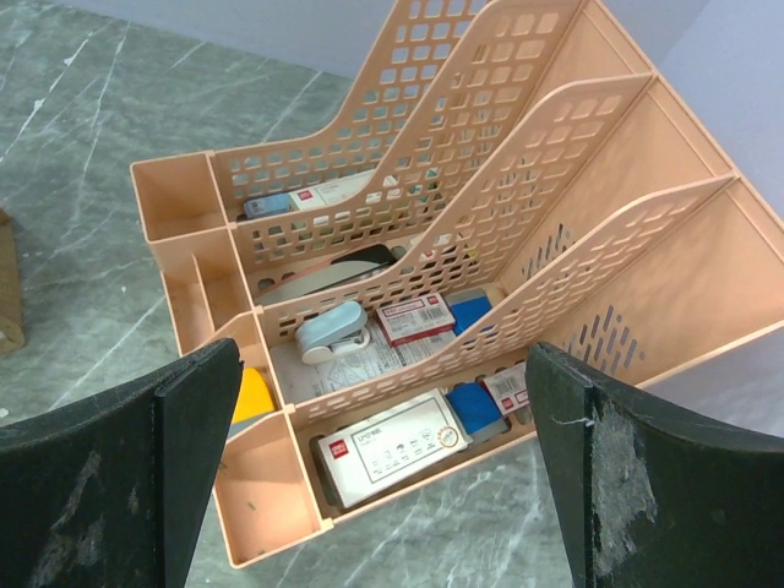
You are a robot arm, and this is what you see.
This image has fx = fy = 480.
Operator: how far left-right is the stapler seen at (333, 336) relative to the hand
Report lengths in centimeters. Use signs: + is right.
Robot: -5.5
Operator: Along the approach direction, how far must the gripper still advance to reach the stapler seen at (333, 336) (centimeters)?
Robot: 14.8
